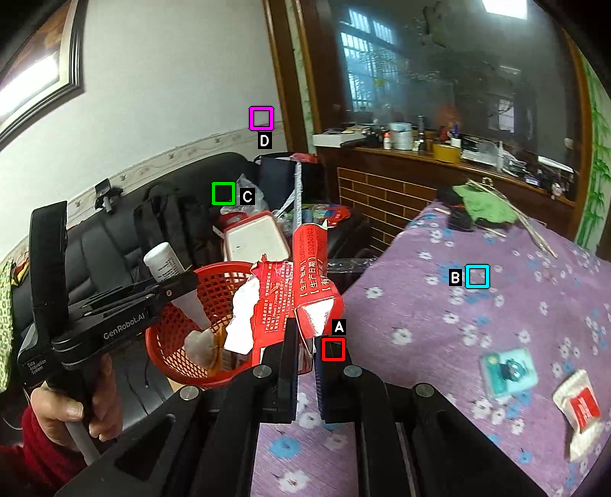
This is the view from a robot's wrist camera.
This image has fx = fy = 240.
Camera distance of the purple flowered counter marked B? 0.311 metres
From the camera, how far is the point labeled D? 1.333 metres
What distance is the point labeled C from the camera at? 1.095 metres
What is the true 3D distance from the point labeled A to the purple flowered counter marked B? 0.354 metres
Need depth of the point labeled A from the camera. 0.099 metres
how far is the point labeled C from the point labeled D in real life 0.665 metres
